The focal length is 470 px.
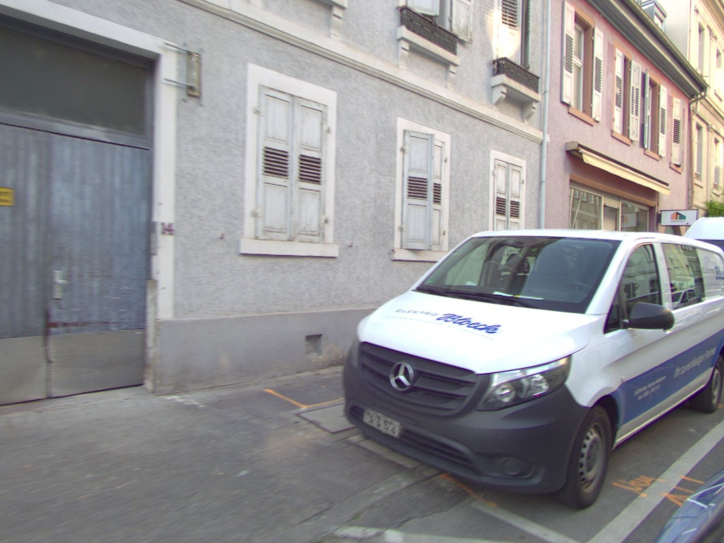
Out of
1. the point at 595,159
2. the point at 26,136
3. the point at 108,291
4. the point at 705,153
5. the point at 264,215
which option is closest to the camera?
the point at 26,136

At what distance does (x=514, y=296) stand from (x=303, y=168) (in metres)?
3.44

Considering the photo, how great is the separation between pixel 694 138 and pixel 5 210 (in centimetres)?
2166

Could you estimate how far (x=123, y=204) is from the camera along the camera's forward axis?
15.1ft

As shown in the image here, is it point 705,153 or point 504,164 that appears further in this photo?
point 705,153

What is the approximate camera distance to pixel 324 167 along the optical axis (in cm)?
616

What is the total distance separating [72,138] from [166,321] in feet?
6.30

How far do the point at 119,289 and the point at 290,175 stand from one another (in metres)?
2.37

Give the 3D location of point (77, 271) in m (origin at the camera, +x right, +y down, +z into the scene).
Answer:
(-2.74, 0.00, 4.33)

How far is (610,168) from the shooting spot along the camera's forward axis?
505 inches

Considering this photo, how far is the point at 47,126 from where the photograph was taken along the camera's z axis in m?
4.08

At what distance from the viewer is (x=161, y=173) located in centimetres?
468

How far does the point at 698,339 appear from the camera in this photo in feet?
14.9

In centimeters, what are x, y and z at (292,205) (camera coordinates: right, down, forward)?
(-88, -79, 581)

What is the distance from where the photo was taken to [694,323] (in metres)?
4.49

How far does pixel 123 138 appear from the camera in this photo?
15.0 feet

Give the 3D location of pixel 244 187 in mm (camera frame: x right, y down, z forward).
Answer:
(-1363, -932, 5326)

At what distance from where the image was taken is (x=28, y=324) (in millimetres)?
4048

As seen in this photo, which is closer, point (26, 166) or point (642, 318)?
point (642, 318)

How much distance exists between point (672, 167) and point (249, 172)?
16.7 metres

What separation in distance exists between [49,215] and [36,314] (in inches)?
34.8

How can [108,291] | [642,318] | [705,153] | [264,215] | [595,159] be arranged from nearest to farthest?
[642,318] < [108,291] < [264,215] < [595,159] < [705,153]

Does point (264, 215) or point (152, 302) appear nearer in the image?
point (152, 302)
